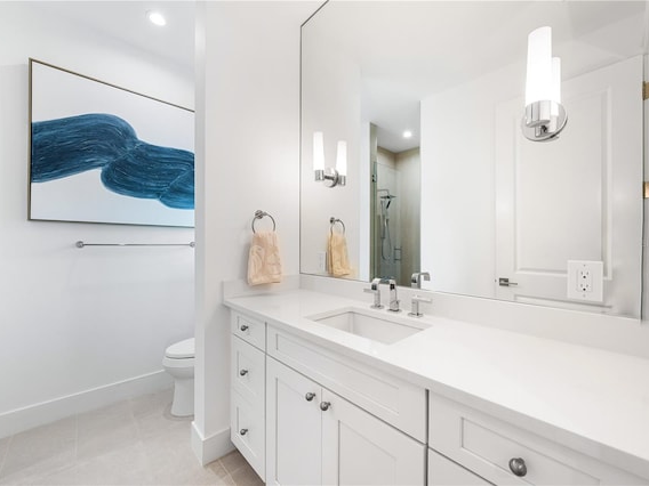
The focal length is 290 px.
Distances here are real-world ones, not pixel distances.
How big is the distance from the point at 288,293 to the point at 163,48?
2.05 m

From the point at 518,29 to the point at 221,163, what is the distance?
136 cm

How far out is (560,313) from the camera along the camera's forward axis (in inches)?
36.9

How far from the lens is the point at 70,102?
182 centimetres

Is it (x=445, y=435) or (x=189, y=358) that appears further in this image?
(x=189, y=358)

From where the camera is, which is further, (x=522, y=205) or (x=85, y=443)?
(x=85, y=443)

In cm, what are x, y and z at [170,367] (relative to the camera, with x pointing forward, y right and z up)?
(179, -96, -78)

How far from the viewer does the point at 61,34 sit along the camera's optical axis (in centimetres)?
180

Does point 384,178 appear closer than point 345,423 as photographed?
No

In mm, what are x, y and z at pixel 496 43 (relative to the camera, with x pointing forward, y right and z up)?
(1119, 649, 756)

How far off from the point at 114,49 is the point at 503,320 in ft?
9.34

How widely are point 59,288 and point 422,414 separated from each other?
7.29 feet

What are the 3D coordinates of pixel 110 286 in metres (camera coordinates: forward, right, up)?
(2.00, -1.51, -0.31)

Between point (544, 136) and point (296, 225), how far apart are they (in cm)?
129

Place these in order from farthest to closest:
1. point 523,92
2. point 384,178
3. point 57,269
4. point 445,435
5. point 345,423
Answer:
point 57,269
point 384,178
point 523,92
point 345,423
point 445,435

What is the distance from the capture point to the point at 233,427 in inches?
57.3

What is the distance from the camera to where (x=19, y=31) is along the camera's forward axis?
1666 mm

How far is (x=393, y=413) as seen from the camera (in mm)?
751

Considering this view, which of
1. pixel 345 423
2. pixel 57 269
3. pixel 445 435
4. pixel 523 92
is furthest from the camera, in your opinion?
pixel 57 269

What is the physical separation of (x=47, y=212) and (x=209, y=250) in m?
1.16

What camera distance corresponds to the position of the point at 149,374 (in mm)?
2153

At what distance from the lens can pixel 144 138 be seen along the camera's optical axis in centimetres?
212

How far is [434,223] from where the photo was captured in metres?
1.31
